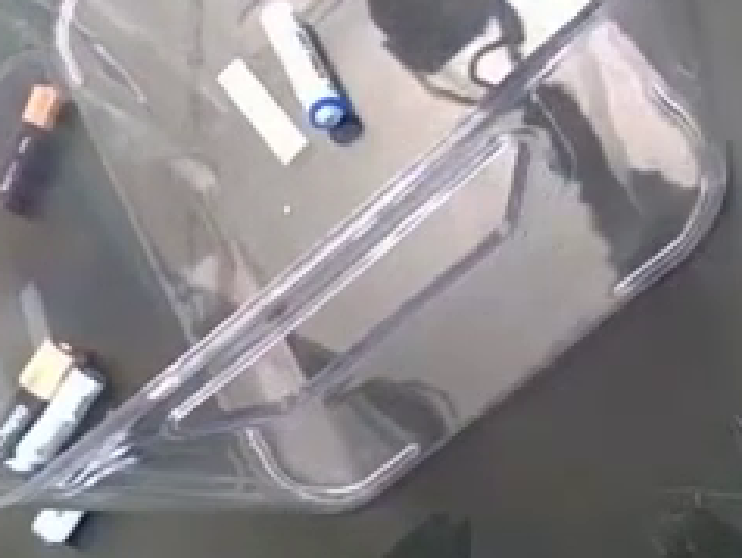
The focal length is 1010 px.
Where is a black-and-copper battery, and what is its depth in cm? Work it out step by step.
Location: (32, 160)
Edges: (13, 213), (56, 89)
Apparent span = √((56 - 13)² + (213 - 89)²) = 131 px
Physical span ≈ 4.4 cm
Distance from the camera = focal length · physical span / apparent span = 1010 · 4.4 / 131 = 33.9 cm
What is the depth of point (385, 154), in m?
0.281
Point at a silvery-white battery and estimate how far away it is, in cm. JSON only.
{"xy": [88, 378], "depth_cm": 29.6}
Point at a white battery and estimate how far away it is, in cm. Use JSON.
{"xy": [310, 76], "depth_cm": 28.5}
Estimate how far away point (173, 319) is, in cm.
29.9
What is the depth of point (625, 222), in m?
0.246
